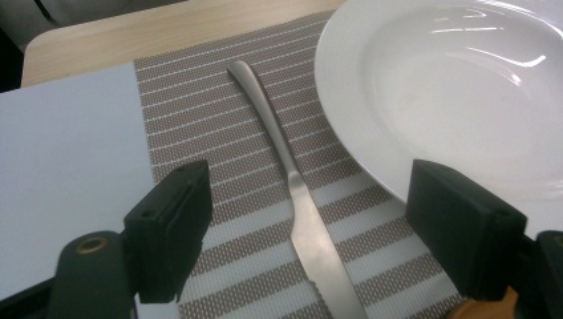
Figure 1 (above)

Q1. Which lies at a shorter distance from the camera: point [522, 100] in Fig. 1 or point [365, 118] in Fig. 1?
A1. Point [365, 118] in Fig. 1

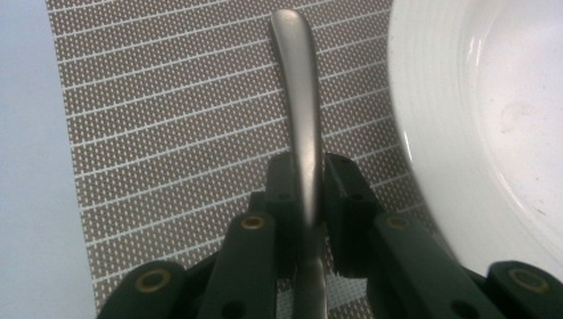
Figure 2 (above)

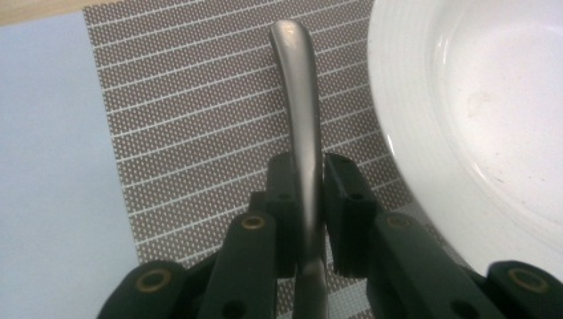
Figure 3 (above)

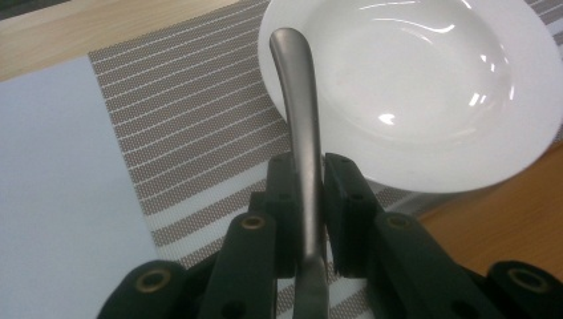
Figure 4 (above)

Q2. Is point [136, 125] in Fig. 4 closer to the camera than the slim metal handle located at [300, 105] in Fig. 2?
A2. No

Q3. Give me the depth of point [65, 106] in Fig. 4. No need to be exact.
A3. Around 214 mm

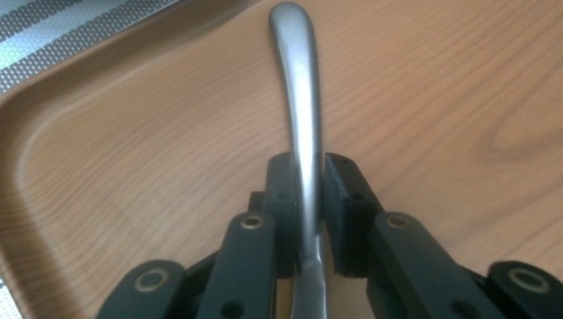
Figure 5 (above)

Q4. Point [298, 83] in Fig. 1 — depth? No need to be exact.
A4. Around 213 mm

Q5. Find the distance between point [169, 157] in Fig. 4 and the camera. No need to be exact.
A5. Around 201 mm

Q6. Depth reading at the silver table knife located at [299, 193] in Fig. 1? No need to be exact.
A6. Around 171 mm

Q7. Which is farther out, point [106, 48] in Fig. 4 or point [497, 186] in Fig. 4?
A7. Point [106, 48] in Fig. 4

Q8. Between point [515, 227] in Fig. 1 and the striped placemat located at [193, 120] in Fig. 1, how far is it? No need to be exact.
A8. Around 181 mm

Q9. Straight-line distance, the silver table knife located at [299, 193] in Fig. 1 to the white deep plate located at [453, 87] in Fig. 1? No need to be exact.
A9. Around 133 mm

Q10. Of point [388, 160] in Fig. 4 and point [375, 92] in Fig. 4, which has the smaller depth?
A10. Point [388, 160] in Fig. 4

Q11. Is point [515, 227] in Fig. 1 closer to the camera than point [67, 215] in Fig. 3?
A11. Yes

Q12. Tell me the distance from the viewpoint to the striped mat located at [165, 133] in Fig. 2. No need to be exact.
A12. Around 113 mm

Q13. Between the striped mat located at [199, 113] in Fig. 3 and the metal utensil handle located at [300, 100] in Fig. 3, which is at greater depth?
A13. The striped mat

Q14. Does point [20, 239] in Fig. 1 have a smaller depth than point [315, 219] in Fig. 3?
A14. No

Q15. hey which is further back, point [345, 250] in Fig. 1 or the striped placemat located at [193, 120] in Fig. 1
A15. The striped placemat located at [193, 120] in Fig. 1

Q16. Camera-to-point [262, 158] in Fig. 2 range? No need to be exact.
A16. Around 113 mm

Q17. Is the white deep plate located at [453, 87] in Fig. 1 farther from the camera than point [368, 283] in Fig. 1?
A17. Yes

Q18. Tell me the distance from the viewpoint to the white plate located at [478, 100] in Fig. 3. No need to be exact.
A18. Around 140 mm

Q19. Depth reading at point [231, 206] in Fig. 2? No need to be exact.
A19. Around 108 mm

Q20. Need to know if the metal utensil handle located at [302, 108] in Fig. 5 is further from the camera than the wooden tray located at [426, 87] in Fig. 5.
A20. No

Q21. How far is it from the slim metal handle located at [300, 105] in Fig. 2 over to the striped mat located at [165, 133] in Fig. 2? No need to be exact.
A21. Around 55 mm

